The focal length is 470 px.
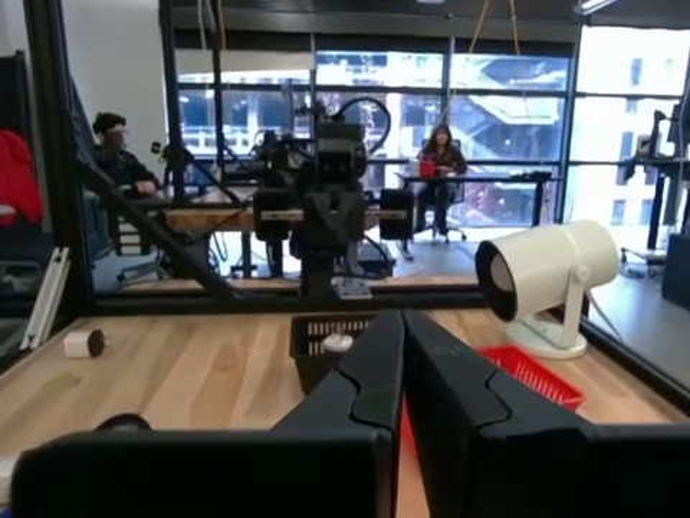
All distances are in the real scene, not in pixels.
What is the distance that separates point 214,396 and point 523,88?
432.4 cm

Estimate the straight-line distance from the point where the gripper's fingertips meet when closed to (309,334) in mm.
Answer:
472

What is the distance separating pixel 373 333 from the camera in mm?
92

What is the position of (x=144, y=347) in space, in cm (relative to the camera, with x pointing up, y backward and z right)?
(-11.4, -61.7, -25.9)

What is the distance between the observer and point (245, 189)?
2136 mm

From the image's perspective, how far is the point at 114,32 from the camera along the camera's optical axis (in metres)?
3.298

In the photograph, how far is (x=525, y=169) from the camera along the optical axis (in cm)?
423.8

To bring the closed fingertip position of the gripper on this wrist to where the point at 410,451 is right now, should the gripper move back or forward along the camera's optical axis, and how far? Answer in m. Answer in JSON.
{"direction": "forward", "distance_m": 0.296}

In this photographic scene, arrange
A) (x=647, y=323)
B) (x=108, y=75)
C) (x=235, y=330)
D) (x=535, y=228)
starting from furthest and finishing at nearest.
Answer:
(x=108, y=75) > (x=647, y=323) > (x=235, y=330) > (x=535, y=228)

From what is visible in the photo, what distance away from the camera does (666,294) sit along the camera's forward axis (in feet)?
10.113

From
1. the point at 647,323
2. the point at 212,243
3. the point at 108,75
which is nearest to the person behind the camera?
the point at 212,243

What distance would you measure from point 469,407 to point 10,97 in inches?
153.76

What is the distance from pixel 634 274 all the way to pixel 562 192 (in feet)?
3.502

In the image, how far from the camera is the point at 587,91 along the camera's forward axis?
410.1 centimetres

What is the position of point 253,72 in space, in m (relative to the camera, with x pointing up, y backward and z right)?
(1.552, -3.919, -0.757)

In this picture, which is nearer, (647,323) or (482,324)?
(482,324)

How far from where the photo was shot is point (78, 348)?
1.900 ft

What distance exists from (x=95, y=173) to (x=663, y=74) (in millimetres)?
4937

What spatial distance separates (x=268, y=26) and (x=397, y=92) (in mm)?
1202

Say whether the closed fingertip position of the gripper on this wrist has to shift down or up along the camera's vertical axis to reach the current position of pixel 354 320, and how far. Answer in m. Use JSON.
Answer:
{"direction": "down", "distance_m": 0.058}

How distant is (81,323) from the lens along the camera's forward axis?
0.696 meters

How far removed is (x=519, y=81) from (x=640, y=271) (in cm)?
191.3

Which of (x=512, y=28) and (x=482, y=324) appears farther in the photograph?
(x=512, y=28)

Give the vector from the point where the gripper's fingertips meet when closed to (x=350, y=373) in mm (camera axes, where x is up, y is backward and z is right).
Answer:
(0, 35, -14)

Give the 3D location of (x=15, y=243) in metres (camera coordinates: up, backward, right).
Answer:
(0.078, -2.478, -1.703)

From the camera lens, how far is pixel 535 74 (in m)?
4.065

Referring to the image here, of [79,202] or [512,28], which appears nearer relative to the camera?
[79,202]
